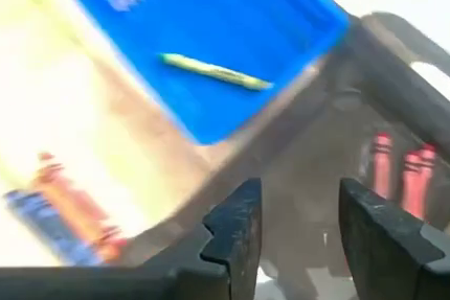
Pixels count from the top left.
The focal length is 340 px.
Operator: What horizontal direction, left or right, takes the blue crayon to the blue bin at column 227, row 9 in this picture?
a: left
b: right
Robot: b
Operator: Say the robot moves its gripper 7.2 inches forward in the direction it's pointing. Would the fingertips end up past where they'd be level with the blue crayon?
a: No
b: Yes
Robot: b
Operator: which way does the blue crayon move in the image to get to the blue bin at column 227, row 9, up or down?
a: down
b: up
Robot: b
